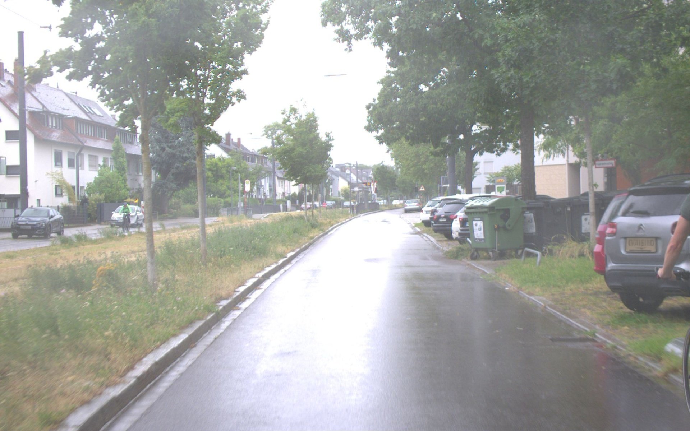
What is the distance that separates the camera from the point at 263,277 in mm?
21289

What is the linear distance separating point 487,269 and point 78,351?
51.1 ft

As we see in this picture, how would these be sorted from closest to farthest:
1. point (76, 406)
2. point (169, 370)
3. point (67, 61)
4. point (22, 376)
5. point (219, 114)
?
1. point (76, 406)
2. point (22, 376)
3. point (169, 370)
4. point (67, 61)
5. point (219, 114)

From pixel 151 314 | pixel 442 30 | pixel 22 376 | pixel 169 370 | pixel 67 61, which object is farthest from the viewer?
pixel 442 30

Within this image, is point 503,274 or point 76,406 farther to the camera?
point 503,274

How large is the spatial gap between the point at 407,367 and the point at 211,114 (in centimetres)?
1276

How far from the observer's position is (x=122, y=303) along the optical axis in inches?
543

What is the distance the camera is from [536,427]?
8.11 meters

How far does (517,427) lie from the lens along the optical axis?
26.8 feet

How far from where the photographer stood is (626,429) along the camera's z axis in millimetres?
8088

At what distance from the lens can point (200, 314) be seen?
14.0 meters

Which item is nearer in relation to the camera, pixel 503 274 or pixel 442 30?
pixel 503 274

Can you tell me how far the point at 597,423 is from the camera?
8160 mm

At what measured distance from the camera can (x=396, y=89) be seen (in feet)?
192

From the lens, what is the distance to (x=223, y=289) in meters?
17.5

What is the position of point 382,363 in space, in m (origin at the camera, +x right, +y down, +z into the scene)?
(0.36, 1.37, 11.18)

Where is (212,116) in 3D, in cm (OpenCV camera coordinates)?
(-243, -176, 2300)

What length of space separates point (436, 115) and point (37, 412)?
53751 millimetres

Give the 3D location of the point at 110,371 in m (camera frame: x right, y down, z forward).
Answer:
(-1.82, 1.25, 9.67)

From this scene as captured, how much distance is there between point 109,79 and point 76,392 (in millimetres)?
9338

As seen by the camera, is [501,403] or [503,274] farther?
[503,274]

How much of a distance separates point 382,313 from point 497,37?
13.9 metres

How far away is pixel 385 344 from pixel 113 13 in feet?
19.7
